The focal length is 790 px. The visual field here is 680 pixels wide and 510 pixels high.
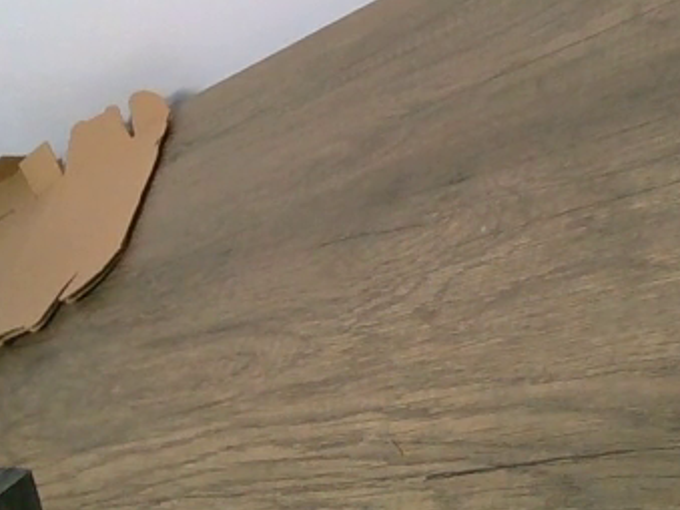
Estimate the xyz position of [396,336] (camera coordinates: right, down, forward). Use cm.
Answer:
(2.5, 3.5, 34.2)

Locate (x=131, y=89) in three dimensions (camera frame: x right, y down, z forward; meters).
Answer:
(-0.204, -0.163, 0.778)

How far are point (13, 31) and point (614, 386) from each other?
68.9cm

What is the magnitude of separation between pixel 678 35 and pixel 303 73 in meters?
0.310

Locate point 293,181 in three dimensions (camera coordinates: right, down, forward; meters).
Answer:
(-0.028, -0.046, 0.491)

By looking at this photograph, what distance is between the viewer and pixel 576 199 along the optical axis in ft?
1.058

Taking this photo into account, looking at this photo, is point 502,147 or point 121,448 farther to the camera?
point 121,448

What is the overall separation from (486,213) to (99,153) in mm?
502

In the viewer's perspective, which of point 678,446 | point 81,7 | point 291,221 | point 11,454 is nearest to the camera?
point 678,446

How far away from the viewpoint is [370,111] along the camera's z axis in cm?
48.9

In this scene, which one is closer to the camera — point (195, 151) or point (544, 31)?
point (544, 31)

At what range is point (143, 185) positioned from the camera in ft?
2.100

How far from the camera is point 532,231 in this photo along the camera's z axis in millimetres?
327

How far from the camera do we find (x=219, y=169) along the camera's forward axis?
57.8cm

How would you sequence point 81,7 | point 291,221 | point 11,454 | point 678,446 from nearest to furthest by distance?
point 678,446 → point 291,221 → point 11,454 → point 81,7

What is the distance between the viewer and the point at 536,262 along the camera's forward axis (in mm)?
315

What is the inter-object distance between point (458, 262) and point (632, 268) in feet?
0.278

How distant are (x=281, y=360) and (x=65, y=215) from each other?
39.9cm

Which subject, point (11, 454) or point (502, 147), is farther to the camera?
point (11, 454)

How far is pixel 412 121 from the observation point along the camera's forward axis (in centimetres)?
44.8

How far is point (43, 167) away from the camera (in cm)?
80.3

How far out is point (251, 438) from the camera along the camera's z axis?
361mm

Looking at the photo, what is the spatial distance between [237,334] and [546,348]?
0.625ft
